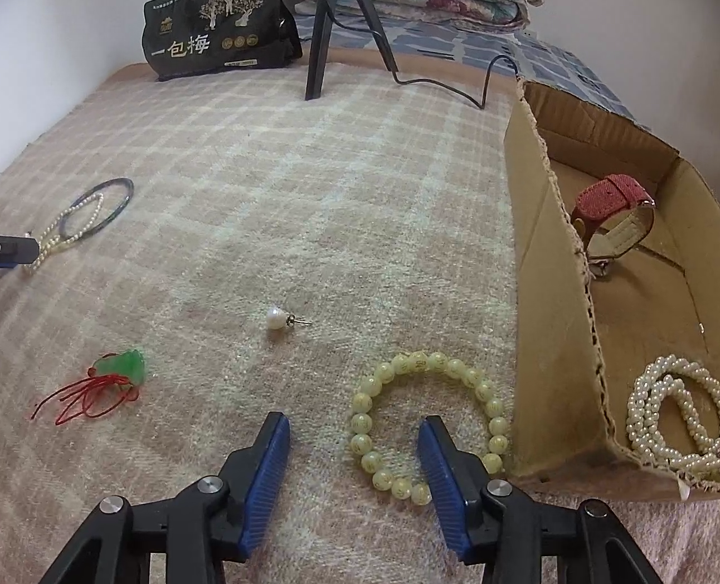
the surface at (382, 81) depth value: 327 millimeters
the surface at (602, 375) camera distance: 65 millimeters
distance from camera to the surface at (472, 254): 170 millimeters
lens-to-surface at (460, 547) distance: 61 millimeters
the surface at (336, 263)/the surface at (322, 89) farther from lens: the surface at (322, 89)
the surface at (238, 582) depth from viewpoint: 81 millimeters
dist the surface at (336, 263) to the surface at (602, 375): 124 millimeters
